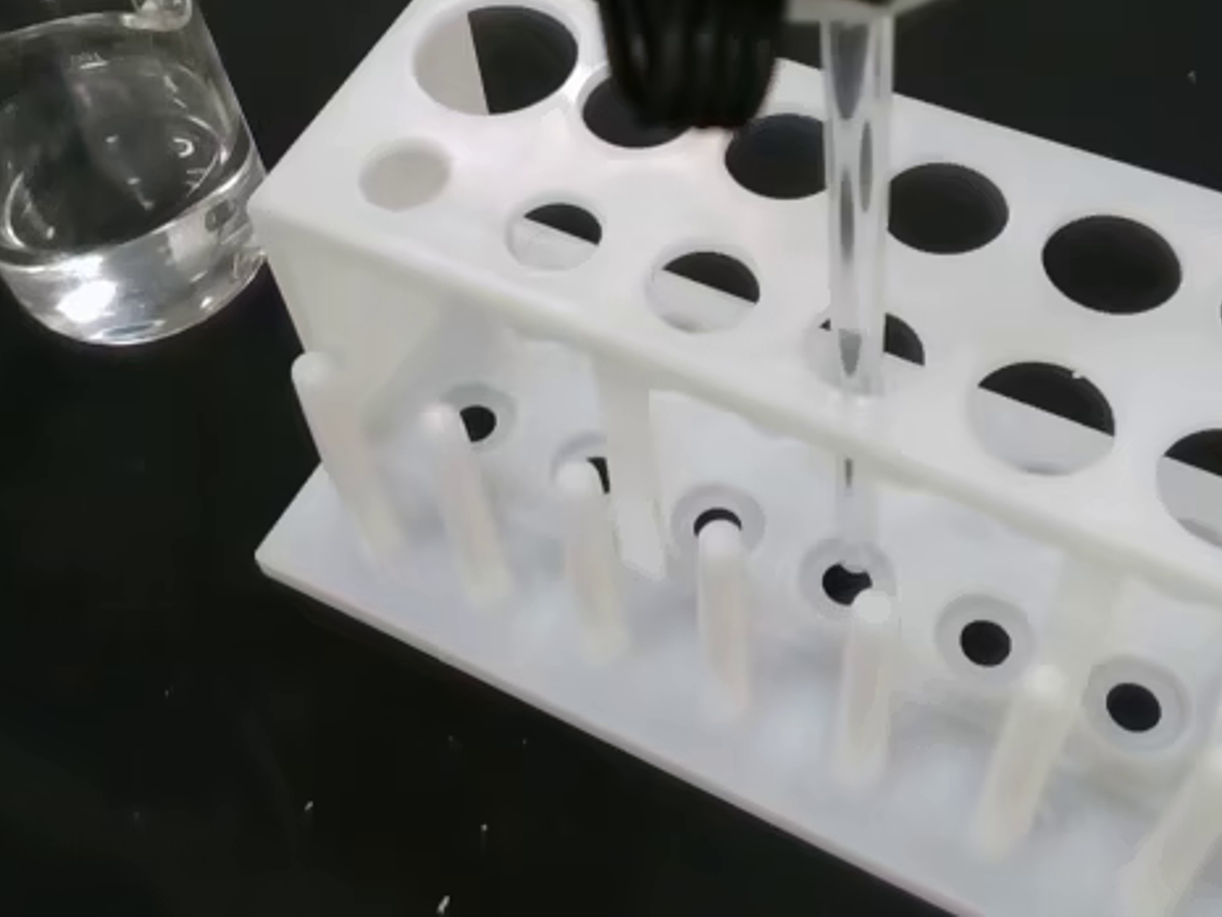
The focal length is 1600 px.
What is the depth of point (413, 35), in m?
0.304
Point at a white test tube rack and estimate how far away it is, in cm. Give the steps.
Location: (1128, 681)
Edge pixels: (768, 822), (984, 124)
Apparent span = sqrt((984 - 768)^2 + (822 - 124)^2) = 731 px
Physical span: about 13.3 cm
Depth = focal length * physical span / apparent span = 1600 * 13.3 / 731 = 29.1 cm
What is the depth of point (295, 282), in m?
0.297
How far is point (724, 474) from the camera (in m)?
0.339
